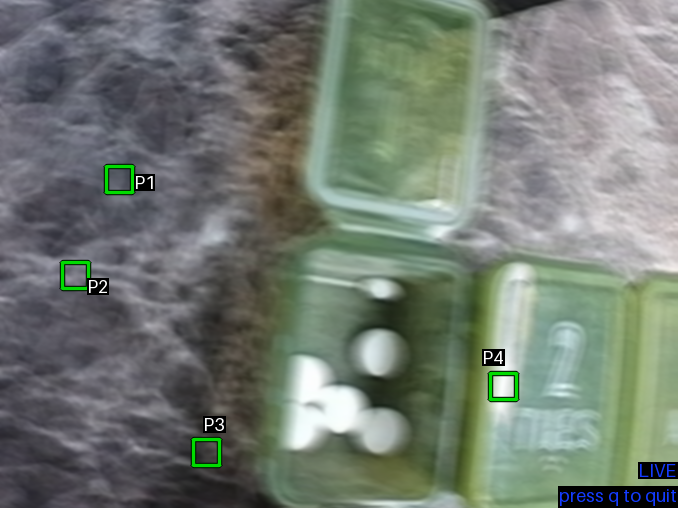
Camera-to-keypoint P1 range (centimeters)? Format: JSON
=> {"estimate_cm": 10.4}
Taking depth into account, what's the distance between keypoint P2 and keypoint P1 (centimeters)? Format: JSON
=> {"estimate_cm": 1.9}
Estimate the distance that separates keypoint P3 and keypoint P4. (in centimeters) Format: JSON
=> {"estimate_cm": 5.1}
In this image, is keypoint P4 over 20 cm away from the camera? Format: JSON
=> {"estimate": false}
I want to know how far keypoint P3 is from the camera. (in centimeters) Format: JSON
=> {"estimate_cm": 10.0}
